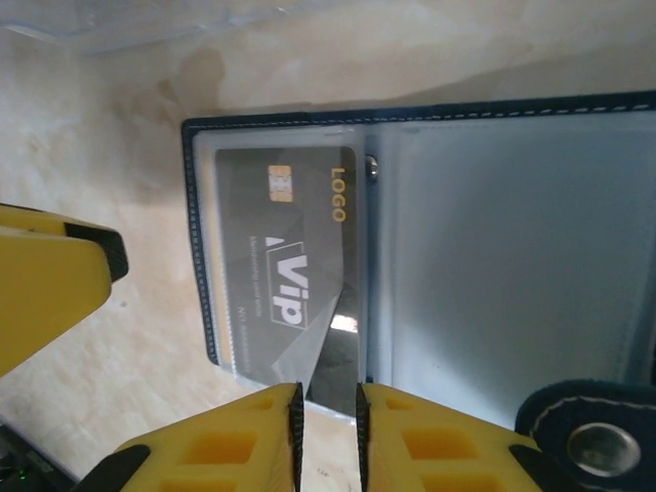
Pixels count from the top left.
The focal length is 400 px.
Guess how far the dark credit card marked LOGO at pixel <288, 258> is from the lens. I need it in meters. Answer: About 0.134 m
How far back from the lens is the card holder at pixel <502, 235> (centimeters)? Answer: About 10.3 cm
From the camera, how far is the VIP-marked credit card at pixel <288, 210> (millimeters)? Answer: About 131 mm
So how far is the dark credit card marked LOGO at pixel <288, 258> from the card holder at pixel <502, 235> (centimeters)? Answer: About 6.6 cm
